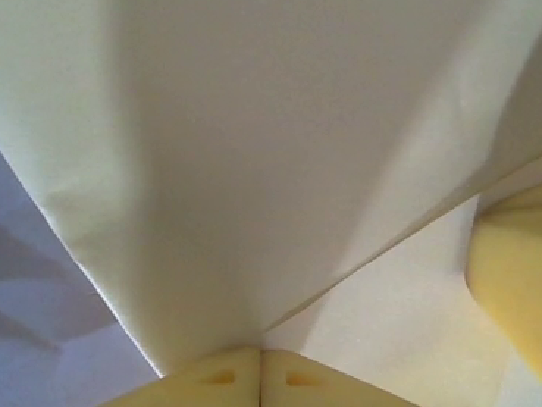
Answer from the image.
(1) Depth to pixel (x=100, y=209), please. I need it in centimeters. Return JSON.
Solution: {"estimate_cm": 7.5}
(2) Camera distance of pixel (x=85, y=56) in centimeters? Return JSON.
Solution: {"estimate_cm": 6.8}
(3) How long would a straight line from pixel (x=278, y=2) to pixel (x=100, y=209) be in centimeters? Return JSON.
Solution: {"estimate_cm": 3.6}
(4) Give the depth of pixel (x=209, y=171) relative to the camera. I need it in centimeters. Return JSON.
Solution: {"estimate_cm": 8.0}
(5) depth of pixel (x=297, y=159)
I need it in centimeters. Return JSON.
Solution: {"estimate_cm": 8.5}
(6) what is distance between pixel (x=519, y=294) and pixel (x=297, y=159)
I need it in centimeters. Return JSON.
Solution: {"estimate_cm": 4.2}
